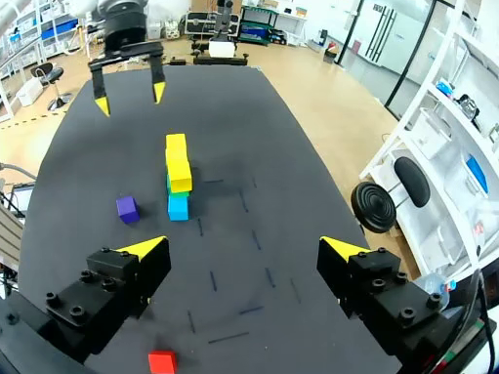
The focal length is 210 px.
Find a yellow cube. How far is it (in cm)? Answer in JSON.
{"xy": [179, 169], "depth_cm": 27.1}
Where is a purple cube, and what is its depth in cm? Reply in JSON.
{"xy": [126, 204], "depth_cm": 27.7}
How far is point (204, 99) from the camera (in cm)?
55.0
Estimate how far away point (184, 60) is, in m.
2.354
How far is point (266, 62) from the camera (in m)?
2.805
